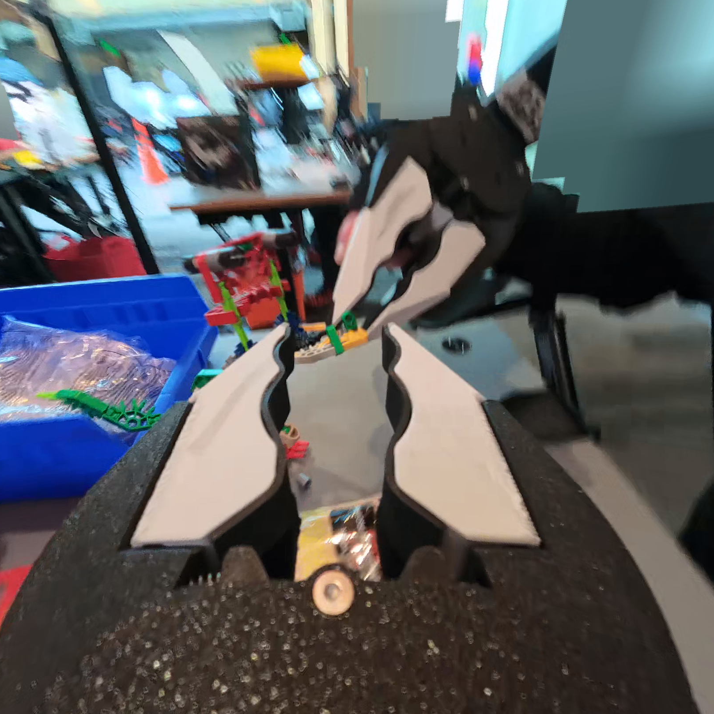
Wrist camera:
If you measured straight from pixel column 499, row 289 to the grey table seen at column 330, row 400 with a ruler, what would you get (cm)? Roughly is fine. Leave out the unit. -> 20
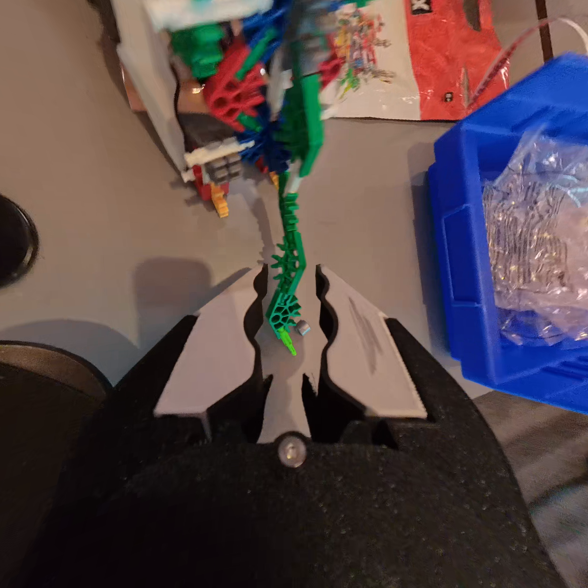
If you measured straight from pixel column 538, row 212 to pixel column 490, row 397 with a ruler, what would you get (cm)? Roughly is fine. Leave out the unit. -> 137
